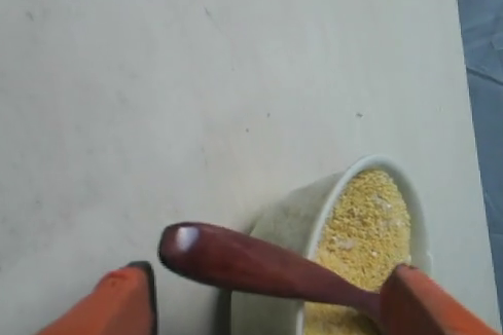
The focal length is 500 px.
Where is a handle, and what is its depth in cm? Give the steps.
Position in the image: (217, 256)
Opposite edges: (264, 294), (276, 246)
Span in pixels = sqrt((276 - 264)^2 + (294 - 246)^2) = 49 px
True span: about 1.3 cm
Depth = focal length * true span / span in pixels = 500 * 1.3 / 49 = 13.3 cm
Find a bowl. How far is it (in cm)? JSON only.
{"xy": [265, 323], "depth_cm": 17.1}
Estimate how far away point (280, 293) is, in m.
0.140
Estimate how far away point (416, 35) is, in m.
0.388
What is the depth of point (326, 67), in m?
0.280
